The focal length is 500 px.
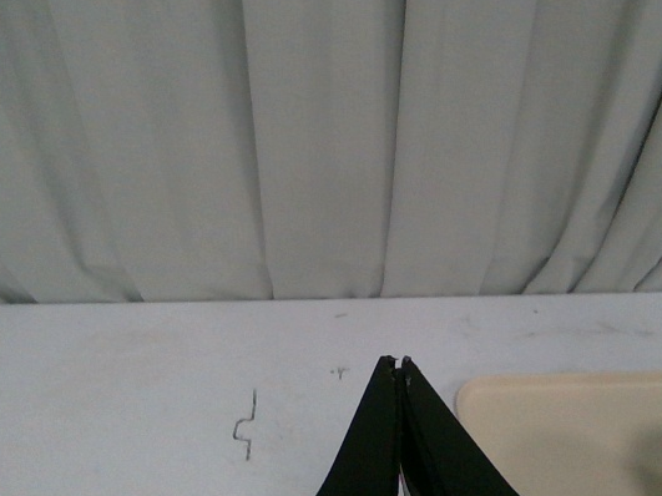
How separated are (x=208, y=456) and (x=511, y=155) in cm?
35.7

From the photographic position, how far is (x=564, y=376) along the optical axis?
435mm

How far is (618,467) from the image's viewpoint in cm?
36.4

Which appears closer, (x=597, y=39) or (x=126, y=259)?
(x=597, y=39)

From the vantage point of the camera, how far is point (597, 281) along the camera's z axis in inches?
21.09

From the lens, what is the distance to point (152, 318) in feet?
1.736

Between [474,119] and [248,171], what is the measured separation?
7.71 inches

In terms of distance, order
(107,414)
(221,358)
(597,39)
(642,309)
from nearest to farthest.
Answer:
(597,39) < (107,414) < (221,358) < (642,309)

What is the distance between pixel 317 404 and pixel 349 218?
0.554ft

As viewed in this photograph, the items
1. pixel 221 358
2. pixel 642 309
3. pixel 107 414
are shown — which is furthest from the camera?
pixel 642 309

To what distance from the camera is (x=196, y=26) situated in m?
0.370

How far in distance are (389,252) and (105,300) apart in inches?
12.40

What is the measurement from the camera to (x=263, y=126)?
405 millimetres

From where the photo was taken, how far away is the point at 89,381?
455 millimetres

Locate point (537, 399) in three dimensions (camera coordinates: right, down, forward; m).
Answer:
(0.180, 0.131, 0.425)

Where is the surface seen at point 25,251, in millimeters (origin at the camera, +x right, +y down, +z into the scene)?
(-298, 3, 487)

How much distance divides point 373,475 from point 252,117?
368 millimetres

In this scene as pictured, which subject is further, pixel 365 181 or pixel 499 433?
pixel 365 181

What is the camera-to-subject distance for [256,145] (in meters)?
0.416

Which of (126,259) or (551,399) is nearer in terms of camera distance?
(551,399)

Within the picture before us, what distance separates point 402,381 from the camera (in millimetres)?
88

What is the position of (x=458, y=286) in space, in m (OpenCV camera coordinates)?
(0.138, 0.041, 0.536)

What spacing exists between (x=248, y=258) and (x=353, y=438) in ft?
1.422
